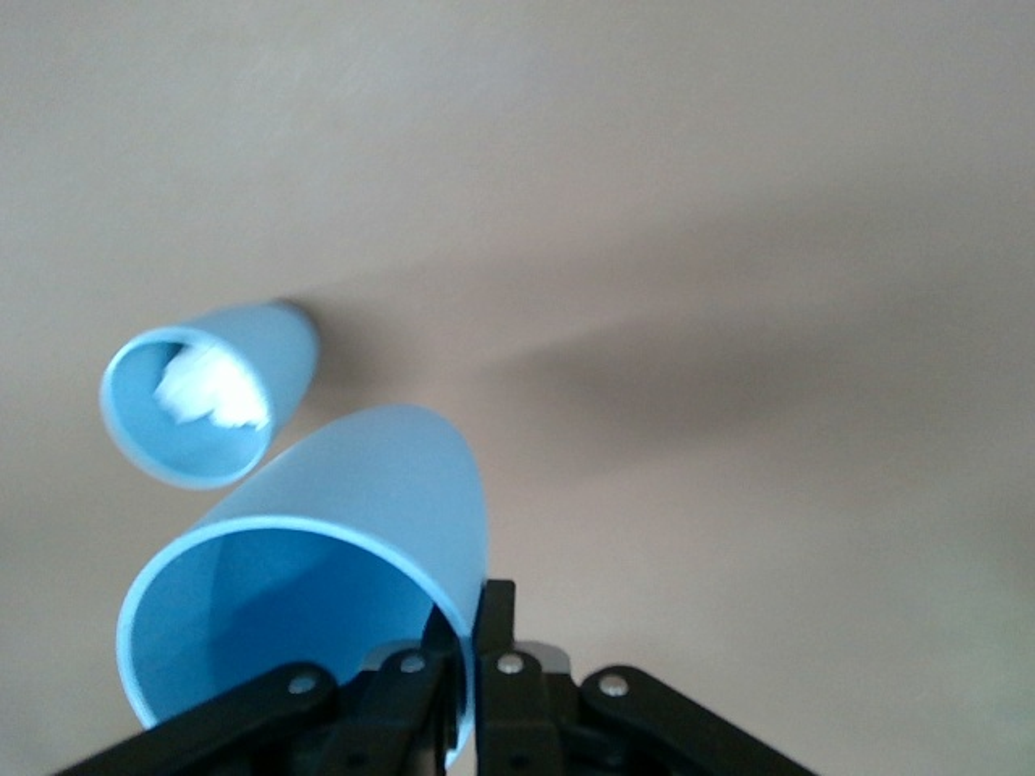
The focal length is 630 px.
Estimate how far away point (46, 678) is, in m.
0.501
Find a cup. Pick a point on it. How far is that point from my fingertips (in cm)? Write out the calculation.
Where the fingertips would meet: at (480, 618), depth ≈ 16.4 cm
Cup: at (325, 561), depth ≈ 20.7 cm
Forward = object depth - fingertip depth = 20.7 - 16.4 = 4.3 cm
Right of the fingertips ≈ -5.4 cm
Down from the fingertips ≈ -0.3 cm
Straight-line distance = sqrt(forward^2 + right^2 + down^2) = sqrt(4.3^2 + (-5.4)^2 + (-0.3)^2) = 6.9 cm
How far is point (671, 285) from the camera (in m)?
0.365
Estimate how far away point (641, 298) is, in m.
0.369
